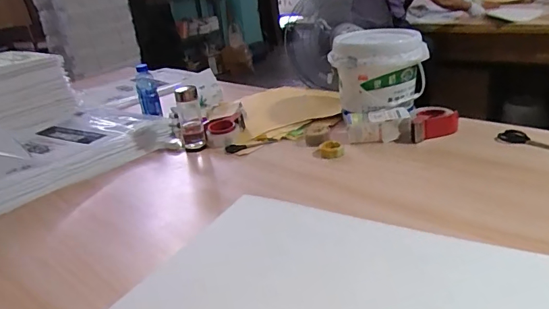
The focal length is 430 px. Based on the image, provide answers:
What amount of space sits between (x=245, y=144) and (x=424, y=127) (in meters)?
0.508

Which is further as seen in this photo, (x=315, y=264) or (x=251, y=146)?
(x=251, y=146)

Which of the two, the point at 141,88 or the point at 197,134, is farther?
the point at 141,88

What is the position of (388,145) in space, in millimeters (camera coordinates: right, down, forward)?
(311, -25, 1187)

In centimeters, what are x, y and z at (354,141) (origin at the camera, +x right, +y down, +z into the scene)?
(22.4, -3.7, 121.4)

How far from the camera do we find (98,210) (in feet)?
3.443

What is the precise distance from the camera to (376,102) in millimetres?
1263

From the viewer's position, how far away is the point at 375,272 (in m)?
0.563

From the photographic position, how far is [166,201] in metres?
1.043

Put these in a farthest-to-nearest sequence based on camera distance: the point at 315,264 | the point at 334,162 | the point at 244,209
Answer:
the point at 334,162, the point at 244,209, the point at 315,264

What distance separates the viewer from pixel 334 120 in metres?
1.363

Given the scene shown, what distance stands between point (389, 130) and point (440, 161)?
0.610ft

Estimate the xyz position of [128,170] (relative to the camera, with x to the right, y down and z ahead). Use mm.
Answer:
(-414, 45, 1230)

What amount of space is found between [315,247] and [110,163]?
836mm

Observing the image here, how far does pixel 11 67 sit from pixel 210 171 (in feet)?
2.840

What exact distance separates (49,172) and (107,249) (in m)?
0.396

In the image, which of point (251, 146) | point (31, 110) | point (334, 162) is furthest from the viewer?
point (31, 110)

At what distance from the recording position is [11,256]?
34.89 inches

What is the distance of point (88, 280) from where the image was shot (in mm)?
793

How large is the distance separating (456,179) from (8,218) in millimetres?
1050

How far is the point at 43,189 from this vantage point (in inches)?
44.22

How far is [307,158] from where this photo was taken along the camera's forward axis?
119.2cm

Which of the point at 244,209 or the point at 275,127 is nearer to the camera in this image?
the point at 244,209
